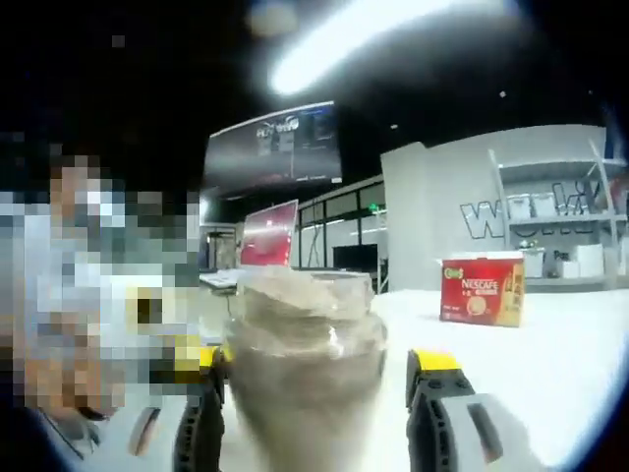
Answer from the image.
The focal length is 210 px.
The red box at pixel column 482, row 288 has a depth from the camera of 15.5 inches.
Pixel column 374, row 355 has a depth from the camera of 2.8 inches.
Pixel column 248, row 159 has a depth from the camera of 28.4 inches.
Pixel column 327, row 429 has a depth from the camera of 2.5 inches.
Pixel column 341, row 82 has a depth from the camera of 58.6 inches.
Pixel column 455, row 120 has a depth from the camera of 66.9 inches.
